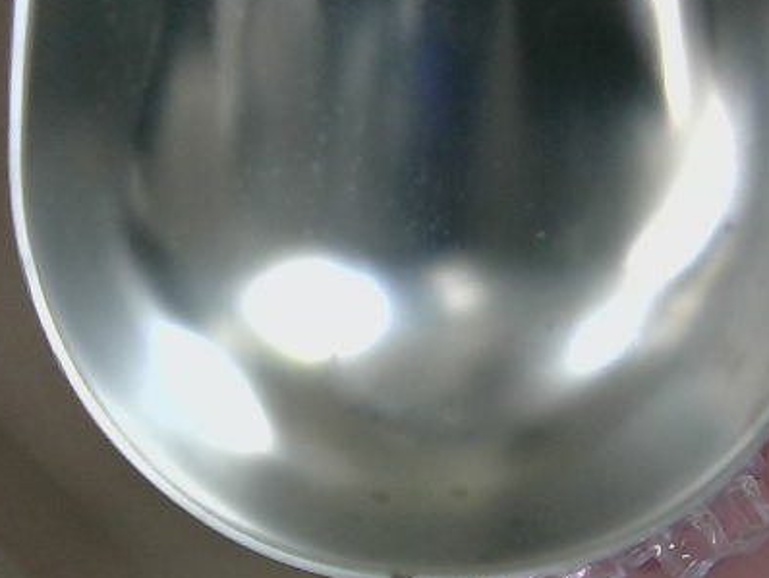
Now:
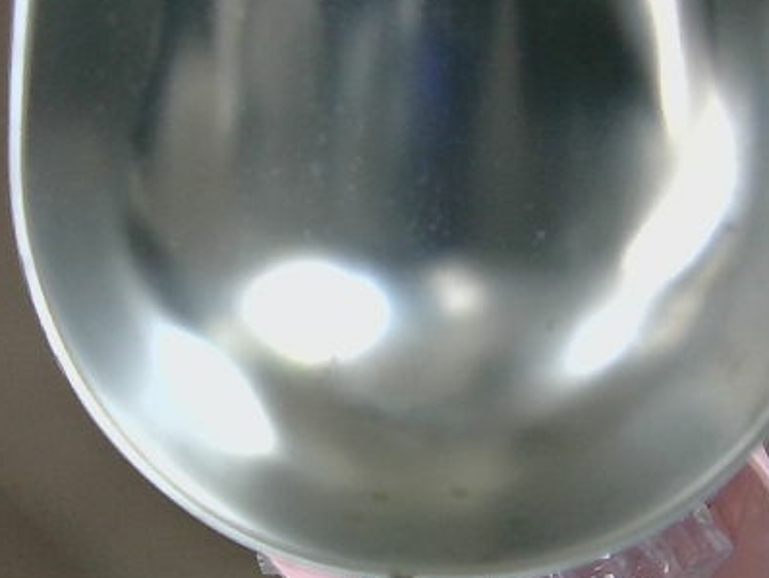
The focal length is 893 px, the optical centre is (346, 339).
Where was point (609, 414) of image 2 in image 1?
moved
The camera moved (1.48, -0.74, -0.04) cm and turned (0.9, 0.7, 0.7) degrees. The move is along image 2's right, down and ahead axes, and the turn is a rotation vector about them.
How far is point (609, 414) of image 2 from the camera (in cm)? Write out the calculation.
In image 1: it moved, so can't triangulate
Estimated depth: about 12.5 cm
